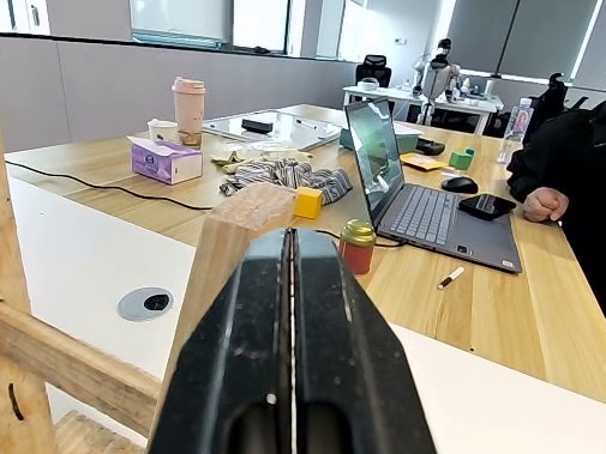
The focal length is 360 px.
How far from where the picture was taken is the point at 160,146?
2.587 feet

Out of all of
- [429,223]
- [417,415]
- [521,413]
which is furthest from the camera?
[429,223]

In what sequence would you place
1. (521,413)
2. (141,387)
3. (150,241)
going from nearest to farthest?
(141,387), (521,413), (150,241)

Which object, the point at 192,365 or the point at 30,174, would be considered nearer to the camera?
the point at 192,365

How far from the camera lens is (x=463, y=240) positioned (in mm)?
661

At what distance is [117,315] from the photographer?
0.384 m

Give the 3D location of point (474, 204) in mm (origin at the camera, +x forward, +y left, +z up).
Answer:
(798, -365, 49)

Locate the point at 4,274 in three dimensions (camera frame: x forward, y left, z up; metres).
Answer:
(0.168, 0.143, -0.023)

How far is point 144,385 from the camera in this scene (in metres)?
0.140

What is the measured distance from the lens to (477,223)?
0.739 meters

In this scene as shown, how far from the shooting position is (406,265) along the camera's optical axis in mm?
572

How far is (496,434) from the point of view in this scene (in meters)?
0.314

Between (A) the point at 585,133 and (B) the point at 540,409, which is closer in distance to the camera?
(B) the point at 540,409

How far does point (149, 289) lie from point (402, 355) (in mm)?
423

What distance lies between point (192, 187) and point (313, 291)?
732 millimetres

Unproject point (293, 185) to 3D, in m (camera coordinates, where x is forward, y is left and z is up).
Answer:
(0.769, 0.021, 0.089)

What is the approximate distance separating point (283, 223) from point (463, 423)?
300mm

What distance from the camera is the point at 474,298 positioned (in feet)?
1.682

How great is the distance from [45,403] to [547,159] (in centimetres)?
95.8

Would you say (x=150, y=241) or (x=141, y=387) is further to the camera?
(x=150, y=241)

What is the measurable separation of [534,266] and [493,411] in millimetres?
372

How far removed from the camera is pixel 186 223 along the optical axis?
24.20 inches

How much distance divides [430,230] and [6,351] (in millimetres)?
636
